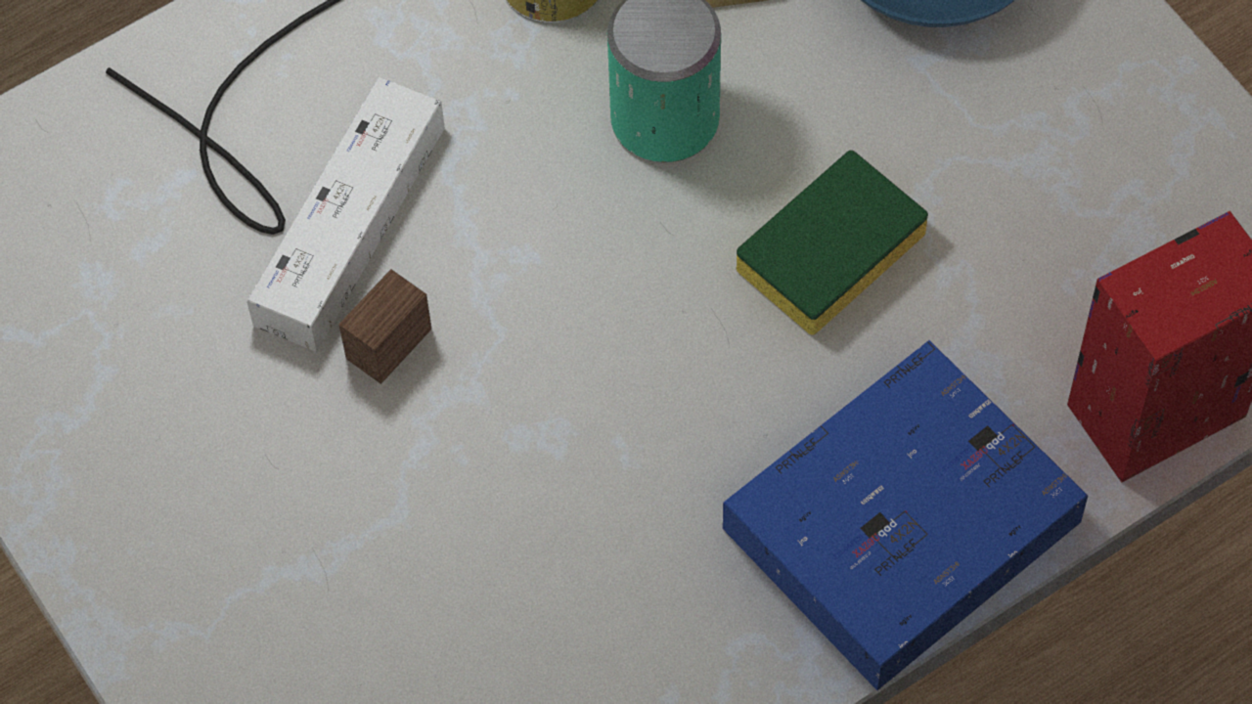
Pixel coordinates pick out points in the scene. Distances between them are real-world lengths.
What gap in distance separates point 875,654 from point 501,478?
10.80 inches

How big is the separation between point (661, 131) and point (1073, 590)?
970 mm

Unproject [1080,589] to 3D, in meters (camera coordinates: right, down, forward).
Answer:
(0.417, 0.218, 2.906)

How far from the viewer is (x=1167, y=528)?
293.3 centimetres

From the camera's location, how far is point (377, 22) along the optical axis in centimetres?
219.1

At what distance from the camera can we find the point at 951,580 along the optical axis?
1944 mm

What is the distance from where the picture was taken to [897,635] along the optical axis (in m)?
1.927

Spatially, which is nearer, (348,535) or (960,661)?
(348,535)

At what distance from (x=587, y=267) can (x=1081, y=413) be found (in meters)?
0.339

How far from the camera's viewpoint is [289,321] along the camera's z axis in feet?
6.718

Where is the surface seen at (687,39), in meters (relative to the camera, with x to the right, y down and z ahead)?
(0.040, -0.202, 2.049)

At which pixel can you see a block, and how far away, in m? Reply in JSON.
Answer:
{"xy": [385, 326], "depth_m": 2.025}

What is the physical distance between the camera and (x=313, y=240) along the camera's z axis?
6.789 feet

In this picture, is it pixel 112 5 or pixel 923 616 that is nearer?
pixel 923 616

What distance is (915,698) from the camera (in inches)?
112.56

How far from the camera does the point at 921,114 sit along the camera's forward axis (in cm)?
214.8

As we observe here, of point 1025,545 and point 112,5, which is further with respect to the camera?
point 112,5

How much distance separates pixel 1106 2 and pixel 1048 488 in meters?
0.398
